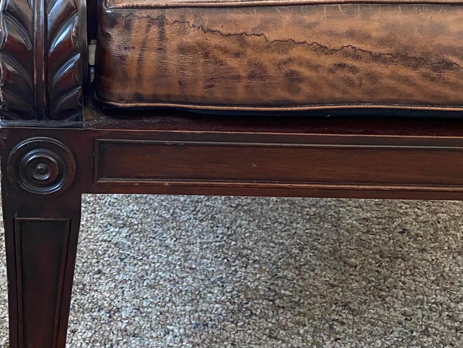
[request] What distance separates the molded wooden panel at [37, 328] from the camera?
[reply] 812 millimetres.
[request] What distance separates the surface at [169, 347] from the camera?
[reply] 1112 millimetres.
[request] What distance separates the surface at [147, 50] from the camera?
[reply] 740 millimetres.
[request] What distance separates the carved rosette medallion from the camera?
[reply] 752 millimetres.
